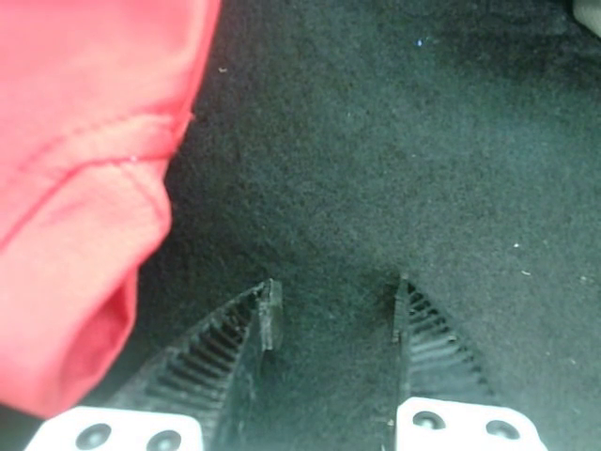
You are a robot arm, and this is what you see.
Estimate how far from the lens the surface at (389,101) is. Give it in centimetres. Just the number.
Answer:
13.9
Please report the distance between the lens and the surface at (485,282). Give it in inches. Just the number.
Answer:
5.4
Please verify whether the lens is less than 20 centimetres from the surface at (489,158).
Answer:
Yes.
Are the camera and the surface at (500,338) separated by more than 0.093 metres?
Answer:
Yes.
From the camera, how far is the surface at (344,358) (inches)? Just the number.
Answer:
5.2
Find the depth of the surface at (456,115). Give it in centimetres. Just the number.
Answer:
14.0
